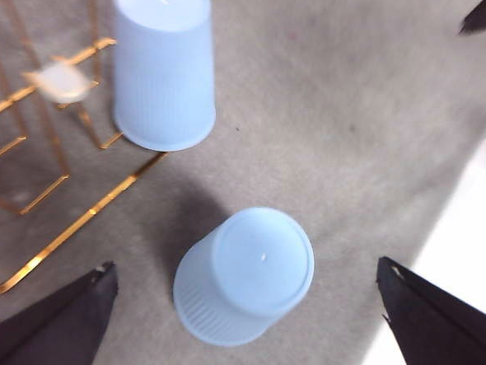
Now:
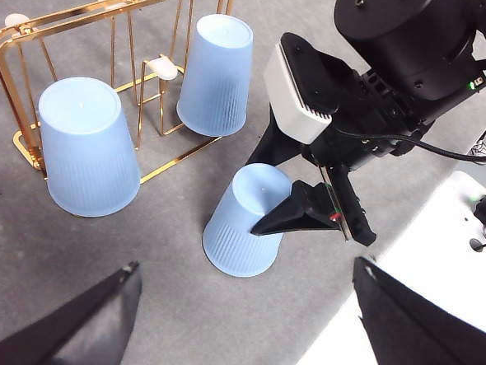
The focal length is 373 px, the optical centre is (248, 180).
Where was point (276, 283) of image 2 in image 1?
[280, 339]
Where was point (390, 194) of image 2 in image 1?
[412, 183]
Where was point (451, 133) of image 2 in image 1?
[478, 87]
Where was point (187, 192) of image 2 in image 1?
[146, 228]
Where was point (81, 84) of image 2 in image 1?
out of view
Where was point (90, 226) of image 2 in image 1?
[11, 306]
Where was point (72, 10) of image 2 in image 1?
out of view
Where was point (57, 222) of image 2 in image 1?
out of view
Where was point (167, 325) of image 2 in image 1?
out of view
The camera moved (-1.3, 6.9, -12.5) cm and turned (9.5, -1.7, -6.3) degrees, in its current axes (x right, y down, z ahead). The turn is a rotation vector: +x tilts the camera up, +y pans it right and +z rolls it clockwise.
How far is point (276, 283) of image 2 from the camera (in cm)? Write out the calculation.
Match in image 1: (280, 339)
Lens distortion: small
Corrected for the turn = (280, 339) rotated by (-9.5, 1.7, 6.3) degrees = (272, 422)
Disparity in y = 422 - 283 = 139 px
Pixels from centre = 422 - 180 = 242 px
Depth = (focal length * move down - pixels from centre * move ahead) / disparity = (373 * 6.9 - 242 * (-12.5)) / 139 = (2573.7 - (-3025)) / 139 = 5598.7 / 139 = 40.3 cm
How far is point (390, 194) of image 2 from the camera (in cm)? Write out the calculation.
Match in image 1: (412, 183)
Lens distortion: small
Corrected for the turn = (412, 183) rotated by (-9.5, 1.7, 6.3) degrees = (424, 265)
Disparity in y = 265 - 194 = 71 px
Pixels from centre = 265 - 180 = 85 px
Depth = (focal length * move down - pixels from centre * move ahead) / disparity = (373 * 6.9 - 85 * (-12.5)) / 71 = (2573.7 - (-1062.5)) / 71 = 3636.2 / 71 = 51.2 cm
